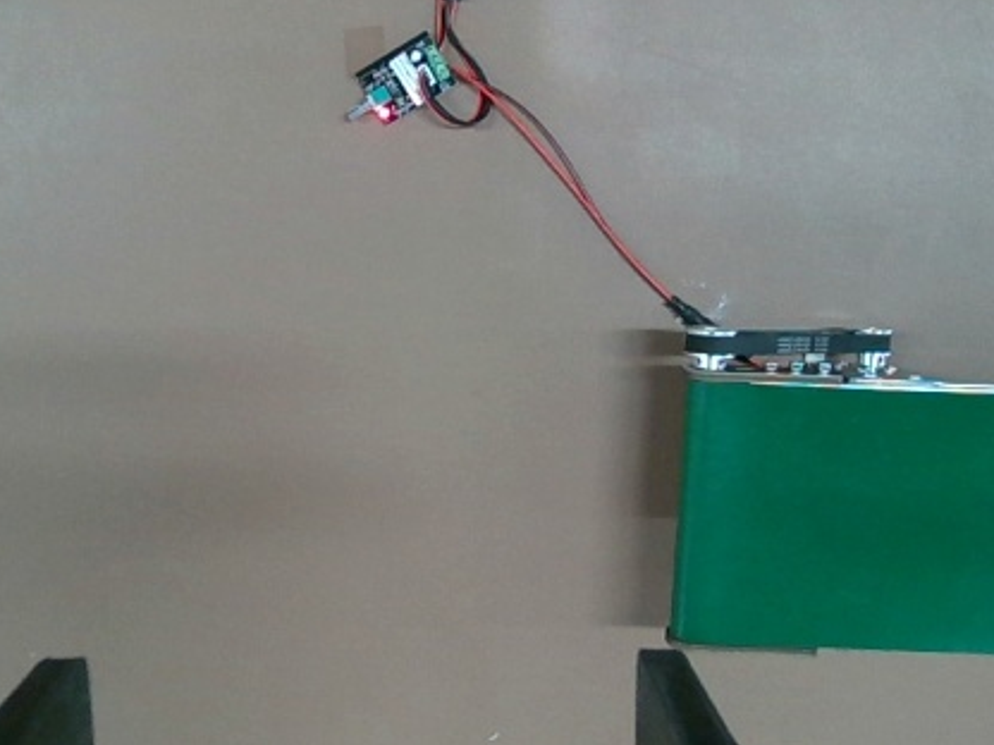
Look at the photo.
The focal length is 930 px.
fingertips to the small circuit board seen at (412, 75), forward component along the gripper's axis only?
39.2 cm.
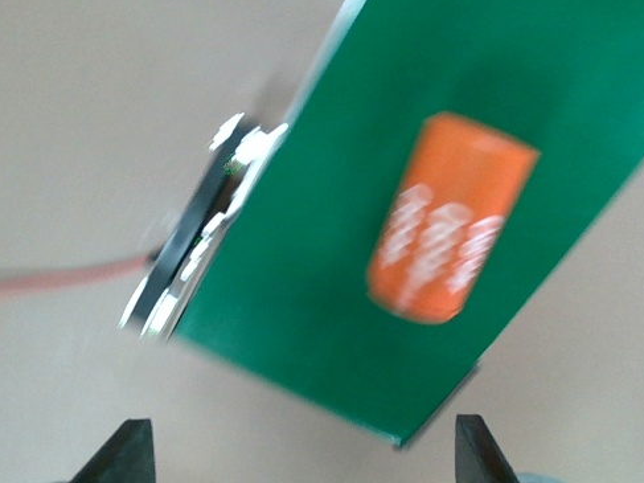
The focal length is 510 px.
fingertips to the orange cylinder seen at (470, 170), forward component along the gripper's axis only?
3.5 cm.
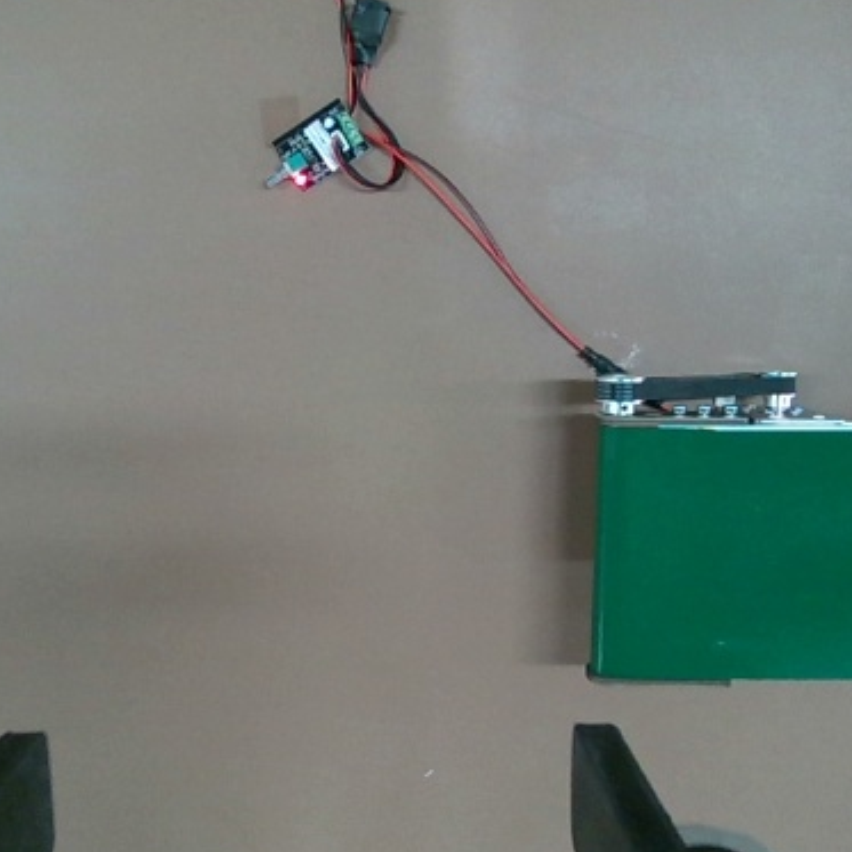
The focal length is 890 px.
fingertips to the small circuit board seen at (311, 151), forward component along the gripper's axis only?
39.0 cm.
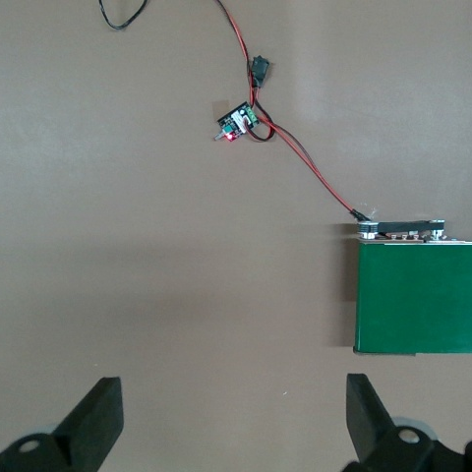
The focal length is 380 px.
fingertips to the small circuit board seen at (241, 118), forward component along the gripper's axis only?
38.5 cm.
